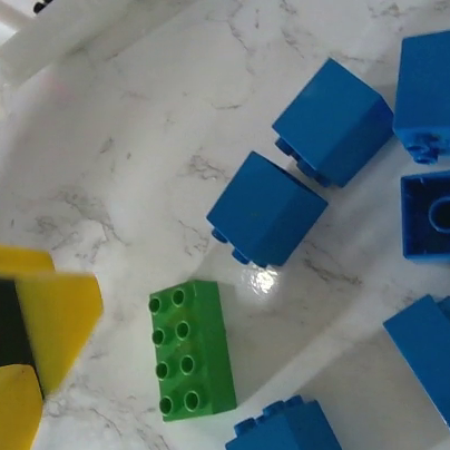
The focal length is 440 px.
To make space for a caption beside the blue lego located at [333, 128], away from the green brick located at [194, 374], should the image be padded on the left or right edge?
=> right
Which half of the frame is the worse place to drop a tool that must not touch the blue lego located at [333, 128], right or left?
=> right
